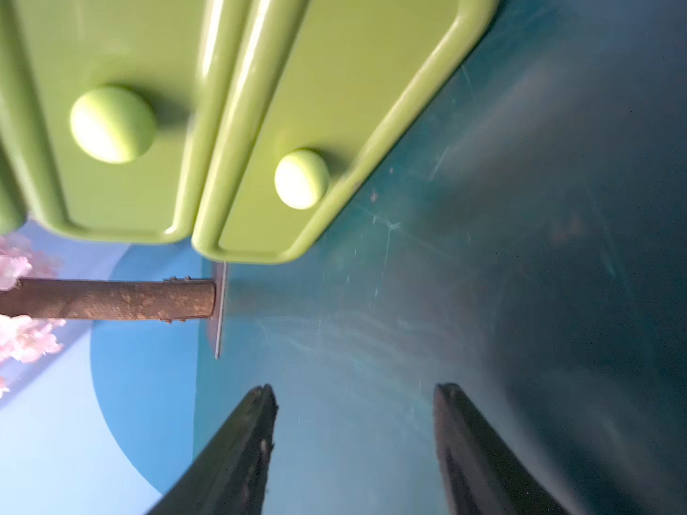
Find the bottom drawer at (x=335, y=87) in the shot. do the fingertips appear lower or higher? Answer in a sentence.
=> The fingertips are lower in the shot.
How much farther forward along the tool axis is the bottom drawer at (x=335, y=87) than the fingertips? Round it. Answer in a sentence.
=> Along the tool axis, the bottom drawer at (x=335, y=87) sits beyond the tool tip by 6 centimeters.
